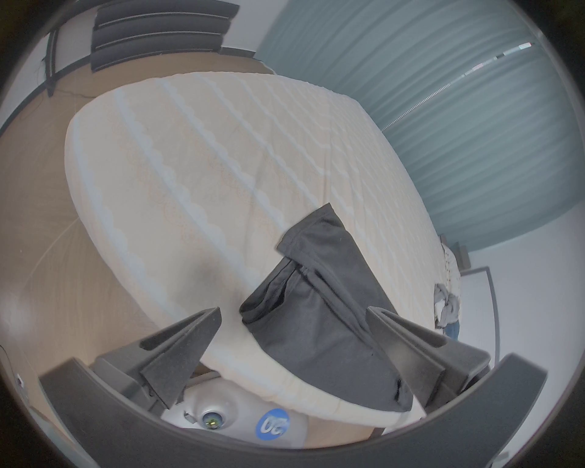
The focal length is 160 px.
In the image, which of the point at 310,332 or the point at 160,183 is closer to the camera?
the point at 160,183

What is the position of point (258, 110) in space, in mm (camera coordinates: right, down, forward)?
(-63, -238, 254)

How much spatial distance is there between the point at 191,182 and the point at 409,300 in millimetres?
570

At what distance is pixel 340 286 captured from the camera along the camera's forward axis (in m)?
0.222

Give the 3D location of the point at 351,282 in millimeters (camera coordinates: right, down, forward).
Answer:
(98, 78, 241)

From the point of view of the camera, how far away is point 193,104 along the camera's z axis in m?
0.174

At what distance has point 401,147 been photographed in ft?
3.750

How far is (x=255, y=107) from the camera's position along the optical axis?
252mm

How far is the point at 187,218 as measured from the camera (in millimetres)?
141

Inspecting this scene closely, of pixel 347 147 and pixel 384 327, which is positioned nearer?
pixel 384 327

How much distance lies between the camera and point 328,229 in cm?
23.7

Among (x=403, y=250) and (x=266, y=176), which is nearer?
(x=266, y=176)

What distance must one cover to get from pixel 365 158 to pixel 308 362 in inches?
22.55

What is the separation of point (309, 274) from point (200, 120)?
26.4 centimetres

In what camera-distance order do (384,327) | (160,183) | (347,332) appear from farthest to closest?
(347,332) > (160,183) > (384,327)

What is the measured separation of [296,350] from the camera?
15.3 centimetres

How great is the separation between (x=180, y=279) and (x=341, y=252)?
0.216 meters

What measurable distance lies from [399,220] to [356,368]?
0.477 metres

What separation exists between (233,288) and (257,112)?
0.991ft

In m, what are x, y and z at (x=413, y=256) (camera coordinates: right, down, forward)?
(0.447, 0.081, 0.489)

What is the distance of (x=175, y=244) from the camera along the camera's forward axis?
12.9cm

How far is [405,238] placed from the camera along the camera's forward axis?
47.8 cm

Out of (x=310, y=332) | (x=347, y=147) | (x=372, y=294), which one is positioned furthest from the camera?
(x=347, y=147)
